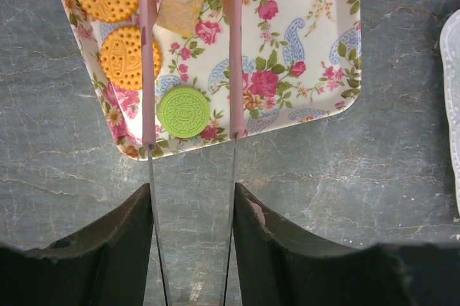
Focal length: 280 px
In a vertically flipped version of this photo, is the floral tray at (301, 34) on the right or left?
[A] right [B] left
A
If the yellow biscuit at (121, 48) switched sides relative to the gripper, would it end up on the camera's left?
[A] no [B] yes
A
